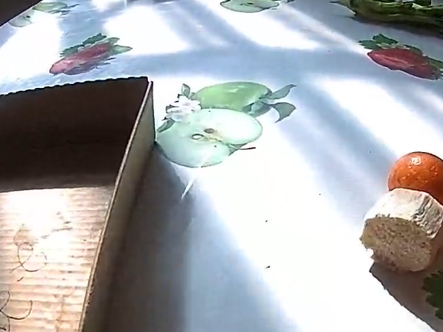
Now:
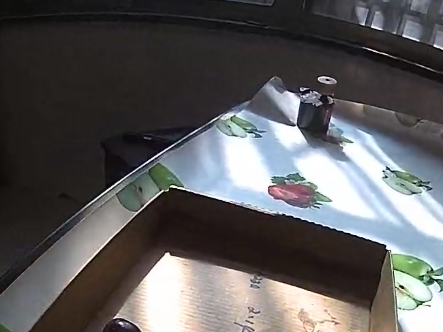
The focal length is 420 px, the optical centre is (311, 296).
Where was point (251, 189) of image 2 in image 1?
[28, 76]
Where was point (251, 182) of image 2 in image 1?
[33, 67]
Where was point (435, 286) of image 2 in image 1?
[270, 115]
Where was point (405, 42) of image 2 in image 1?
out of view
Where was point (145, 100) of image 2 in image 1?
hidden
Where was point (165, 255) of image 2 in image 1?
out of view
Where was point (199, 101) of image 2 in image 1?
hidden
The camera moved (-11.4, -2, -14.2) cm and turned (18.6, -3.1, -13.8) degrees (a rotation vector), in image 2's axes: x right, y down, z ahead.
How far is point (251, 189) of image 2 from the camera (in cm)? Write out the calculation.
In image 1: (28, 76)
Lens distortion: too large to triangulate
Depth ≈ 46.3 cm
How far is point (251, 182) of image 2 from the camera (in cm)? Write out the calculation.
In image 1: (33, 67)
Lens distortion: too large to triangulate
Depth ≈ 48.0 cm
